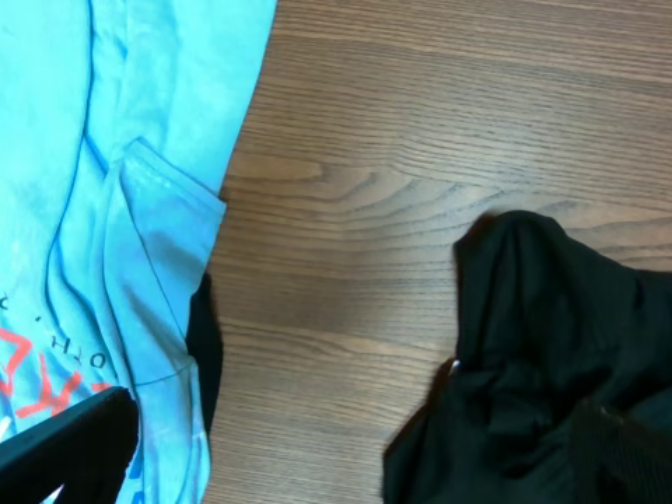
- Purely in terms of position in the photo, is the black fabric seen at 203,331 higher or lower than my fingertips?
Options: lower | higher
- higher
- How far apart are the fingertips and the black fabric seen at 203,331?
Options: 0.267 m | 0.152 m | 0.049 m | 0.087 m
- 0.267 m
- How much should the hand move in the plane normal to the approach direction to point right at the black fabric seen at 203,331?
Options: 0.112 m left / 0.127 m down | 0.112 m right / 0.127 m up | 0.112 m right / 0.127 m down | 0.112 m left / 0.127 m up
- 0.112 m left / 0.127 m down
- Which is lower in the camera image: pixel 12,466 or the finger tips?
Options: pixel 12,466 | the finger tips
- pixel 12,466
